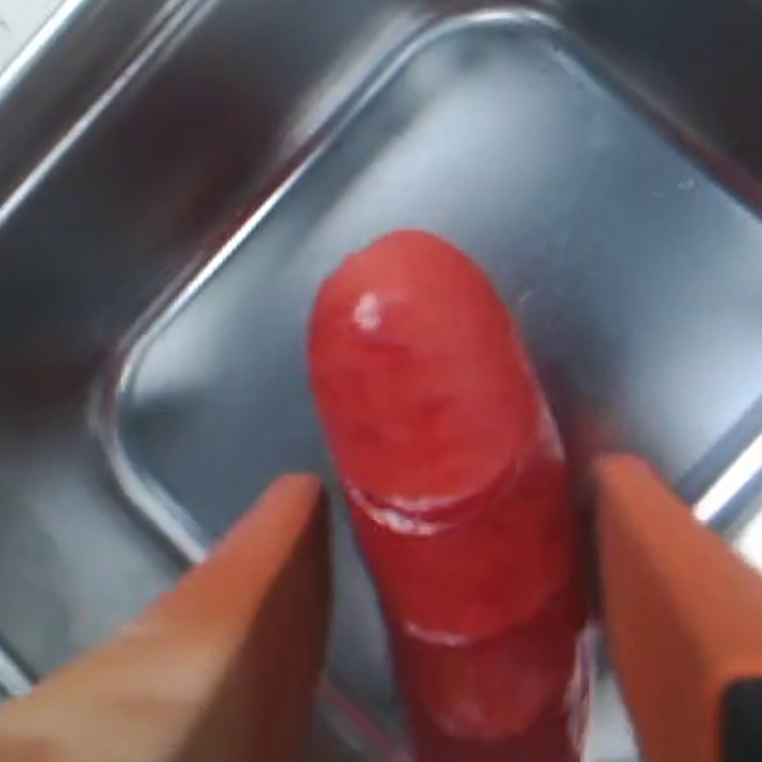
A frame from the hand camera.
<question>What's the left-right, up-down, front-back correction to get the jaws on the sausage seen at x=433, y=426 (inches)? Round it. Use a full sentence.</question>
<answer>The displacement from the fingertips to the sausage seen at x=433, y=426 in the end-effector frame is 0 inches left, 1 inch up and 1 inch back.</answer>
